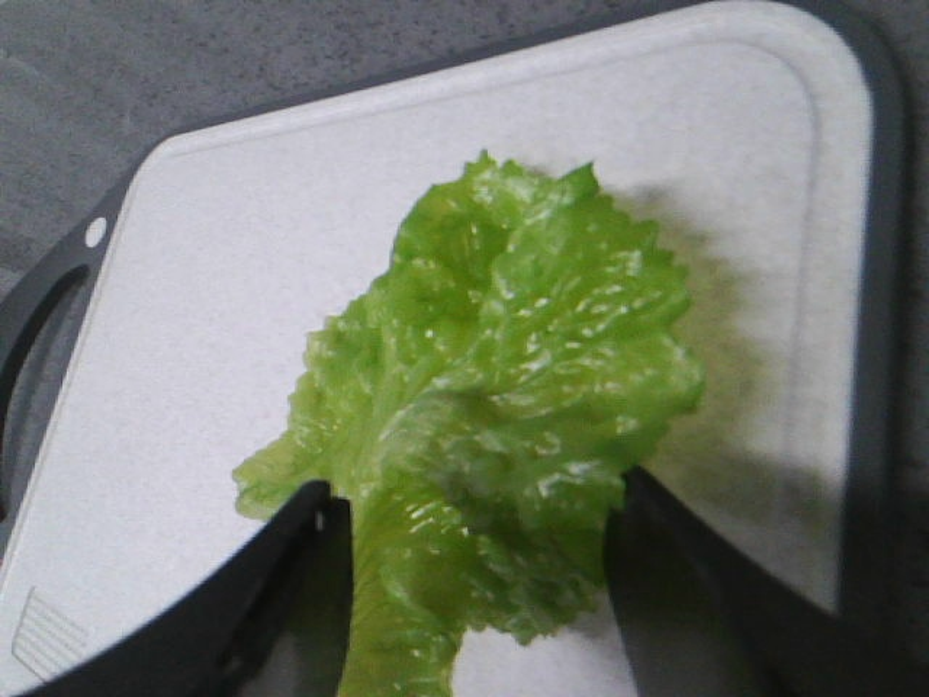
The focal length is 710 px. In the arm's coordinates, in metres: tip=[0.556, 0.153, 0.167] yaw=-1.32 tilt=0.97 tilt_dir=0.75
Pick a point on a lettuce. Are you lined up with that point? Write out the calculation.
Lettuce: pixel (494, 392)
Spot straight below the gripper: (518, 538)
Error right in the picture ≈ -0.005 m
Error up in the picture ≈ 0.029 m
Picture right, in the arm's axes = (cos(yaw), sin(yaw)) = (cos(-1.32), sin(-1.32)) = (0.248, -0.969)
Picture up, in the arm's axes = (-sin(yaw), cos(yaw)) = (0.969, 0.248)
Move = error right * picture right + error up * picture up = -0.005 * (0.248, -0.969) + 0.029 * (0.969, 0.248) = (0.027, 0.012) m
New position = tip + move = (0.556, 0.153) + (0.027, 0.012) = (0.583, 0.165) m
Length of the move = sqrt(0.027^2 + 0.012^2) = 0.030 m
Lined up (within 0.02 m)? 0.030 >= 0.02, so no
